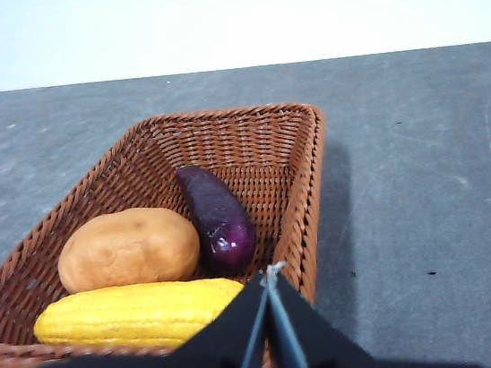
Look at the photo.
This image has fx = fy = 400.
Question: Looking at this picture, how long is the orange-brown potato at (128, 248)? (in cm) No need to be exact.
Answer: Roughly 9 centimeters

Question: Give the 3D distance separating the dark purple eggplant at (217, 218) and the yellow corn cob at (137, 312). (in cm) No need to be exact.
Answer: Roughly 8 centimeters

Question: Which is nearer to the camera, would you say: the reddish-brown wicker basket at (305, 195) or the yellow corn cob at (137, 312)?
Answer: The yellow corn cob

Question: Distance of the dark purple eggplant at (217, 218) from the lens? (in cm) No need to be exact.
Answer: Roughly 28 centimeters

